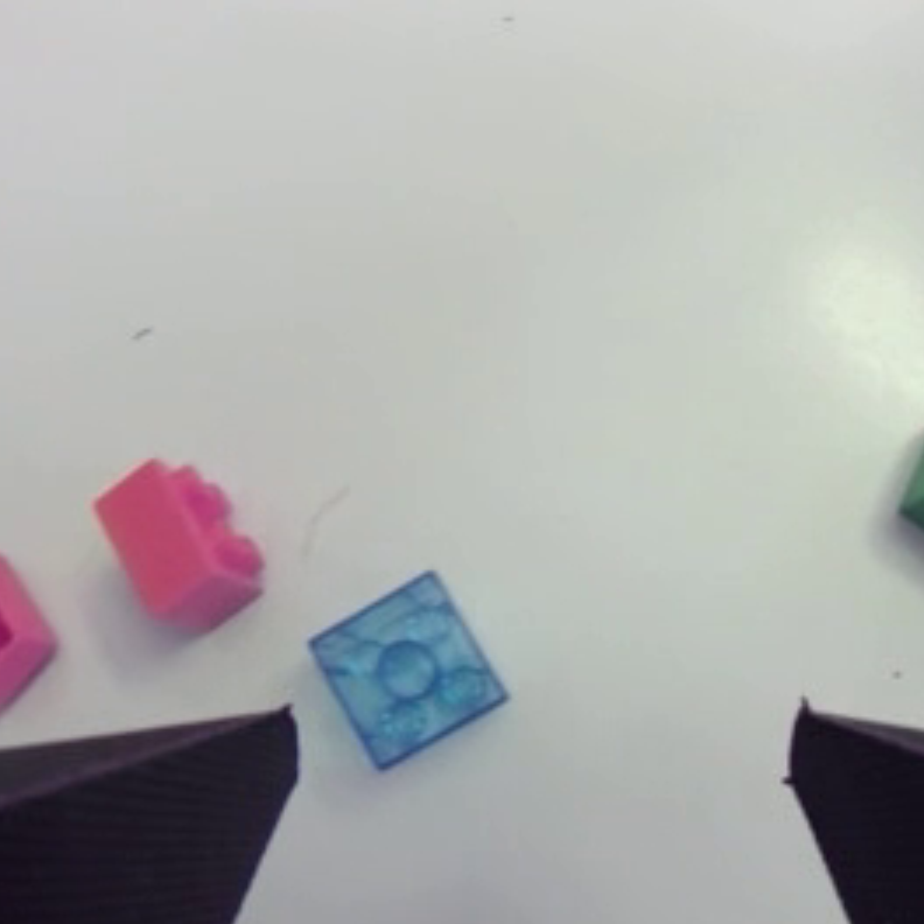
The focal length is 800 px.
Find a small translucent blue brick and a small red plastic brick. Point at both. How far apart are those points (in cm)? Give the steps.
Small translucent blue brick: pixel (400, 652), depth: about 16.2 cm
Small red plastic brick: pixel (166, 512), depth: about 15.7 cm
Gap across the image: about 5.8 cm
Depth gap = 16.2 - 15.7 = 0.5 cm
Distance = sqrt(gap across the image^2 + depth gap^2) = sqrt(5.8^2 + 0.5^2) = 5.8 cm
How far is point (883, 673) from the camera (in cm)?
18.3
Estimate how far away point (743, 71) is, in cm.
22.1
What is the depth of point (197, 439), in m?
0.192
